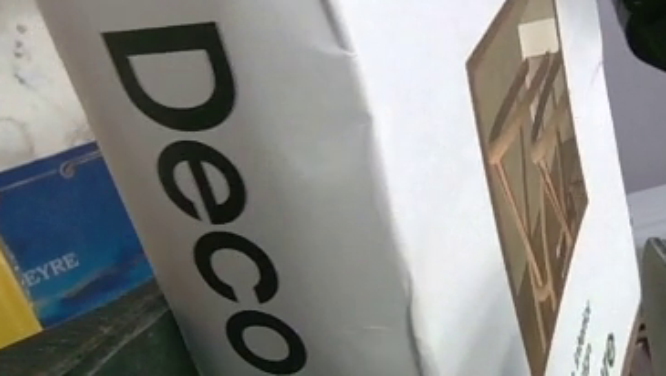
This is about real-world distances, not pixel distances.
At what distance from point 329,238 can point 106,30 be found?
3.4 cm

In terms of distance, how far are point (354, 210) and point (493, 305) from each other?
45 millimetres

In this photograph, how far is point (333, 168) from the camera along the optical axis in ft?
0.305

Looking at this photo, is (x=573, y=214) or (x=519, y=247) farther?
(x=573, y=214)

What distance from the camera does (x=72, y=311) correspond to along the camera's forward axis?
35.9 centimetres

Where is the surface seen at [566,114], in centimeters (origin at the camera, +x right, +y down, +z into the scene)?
(5.7, -1.8, 18.6)

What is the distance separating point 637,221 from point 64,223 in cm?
35.1

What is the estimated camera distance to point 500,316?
0.439 ft

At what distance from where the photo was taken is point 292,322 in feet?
0.351

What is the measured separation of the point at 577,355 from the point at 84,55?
0.139 m

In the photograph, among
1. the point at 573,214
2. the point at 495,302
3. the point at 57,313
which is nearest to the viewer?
the point at 495,302

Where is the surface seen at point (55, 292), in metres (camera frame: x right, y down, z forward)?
(-0.113, 0.043, 0.358)

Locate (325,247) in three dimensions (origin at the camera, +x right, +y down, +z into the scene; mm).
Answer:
(0, 7, 99)

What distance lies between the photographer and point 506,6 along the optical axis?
0.465 ft

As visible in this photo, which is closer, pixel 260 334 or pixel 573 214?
pixel 260 334

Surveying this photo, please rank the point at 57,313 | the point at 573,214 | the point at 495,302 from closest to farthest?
1. the point at 495,302
2. the point at 573,214
3. the point at 57,313

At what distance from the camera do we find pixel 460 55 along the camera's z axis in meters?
0.118

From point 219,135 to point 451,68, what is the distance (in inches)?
1.49

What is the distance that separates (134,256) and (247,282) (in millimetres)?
285

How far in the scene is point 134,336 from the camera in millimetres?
104

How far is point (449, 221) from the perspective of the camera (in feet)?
0.370

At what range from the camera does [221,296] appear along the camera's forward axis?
0.356 ft

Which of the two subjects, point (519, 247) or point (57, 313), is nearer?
point (519, 247)
